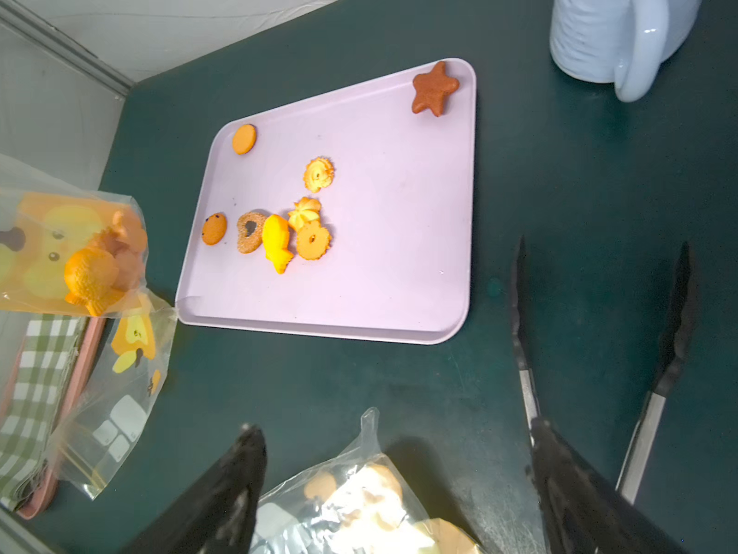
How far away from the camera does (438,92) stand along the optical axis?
30.8 centimetres

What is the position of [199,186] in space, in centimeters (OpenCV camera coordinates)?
(-25.7, -13.0, 49.8)

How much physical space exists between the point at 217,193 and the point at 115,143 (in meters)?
0.40

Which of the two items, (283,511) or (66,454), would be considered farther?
(66,454)

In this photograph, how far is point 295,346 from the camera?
337 millimetres

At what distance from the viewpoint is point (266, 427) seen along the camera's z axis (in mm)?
332

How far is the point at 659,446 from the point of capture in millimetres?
181

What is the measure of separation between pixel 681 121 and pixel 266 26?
0.59m

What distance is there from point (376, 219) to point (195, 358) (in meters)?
0.28

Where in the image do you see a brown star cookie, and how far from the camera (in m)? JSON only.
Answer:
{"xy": [433, 89], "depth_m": 0.311}

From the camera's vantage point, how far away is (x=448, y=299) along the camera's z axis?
26.7 centimetres

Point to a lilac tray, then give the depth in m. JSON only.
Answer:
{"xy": [397, 216], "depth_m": 0.312}

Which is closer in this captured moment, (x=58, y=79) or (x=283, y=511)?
(x=283, y=511)

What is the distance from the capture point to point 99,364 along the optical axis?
19.43 inches

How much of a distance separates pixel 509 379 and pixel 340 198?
0.796ft

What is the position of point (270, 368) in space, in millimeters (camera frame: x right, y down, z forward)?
(-104, 91, 348)

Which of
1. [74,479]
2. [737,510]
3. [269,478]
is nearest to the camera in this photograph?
[737,510]

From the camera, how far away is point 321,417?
30.3cm

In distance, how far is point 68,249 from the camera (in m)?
0.29

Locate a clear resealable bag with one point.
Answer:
(61, 249)
